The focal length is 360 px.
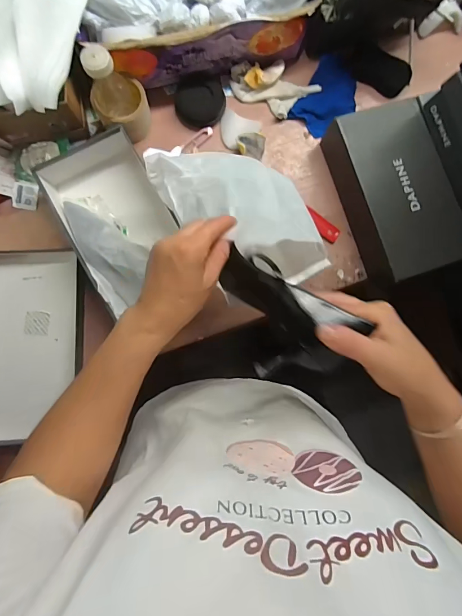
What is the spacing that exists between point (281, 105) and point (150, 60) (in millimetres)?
249

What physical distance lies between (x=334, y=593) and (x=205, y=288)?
0.732ft

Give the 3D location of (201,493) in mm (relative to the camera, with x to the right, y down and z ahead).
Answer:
(-20, 124, 275)

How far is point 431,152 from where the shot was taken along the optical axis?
1.860 feet

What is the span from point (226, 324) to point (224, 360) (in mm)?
422

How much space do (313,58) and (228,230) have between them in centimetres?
55.0

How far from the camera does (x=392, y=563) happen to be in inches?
9.58

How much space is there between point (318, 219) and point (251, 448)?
43.7cm

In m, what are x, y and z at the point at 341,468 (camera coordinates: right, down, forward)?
(0.090, 0.125, 0.313)

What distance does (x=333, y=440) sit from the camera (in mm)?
361

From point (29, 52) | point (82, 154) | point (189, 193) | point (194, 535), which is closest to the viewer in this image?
point (194, 535)

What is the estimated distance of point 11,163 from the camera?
59.6cm

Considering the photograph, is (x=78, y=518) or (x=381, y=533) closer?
(x=381, y=533)

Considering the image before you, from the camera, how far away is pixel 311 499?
0.928 feet

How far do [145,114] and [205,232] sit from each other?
0.394m

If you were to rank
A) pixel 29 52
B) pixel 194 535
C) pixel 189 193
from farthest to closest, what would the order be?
pixel 29 52
pixel 189 193
pixel 194 535

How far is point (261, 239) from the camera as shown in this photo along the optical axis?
0.370 metres

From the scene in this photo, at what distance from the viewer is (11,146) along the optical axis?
1.906ft

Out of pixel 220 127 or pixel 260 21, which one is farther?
pixel 220 127

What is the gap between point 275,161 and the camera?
25.49 inches

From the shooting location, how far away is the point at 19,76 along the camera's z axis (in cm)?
48.3

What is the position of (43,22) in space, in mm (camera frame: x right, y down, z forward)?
(-282, -431, 478)
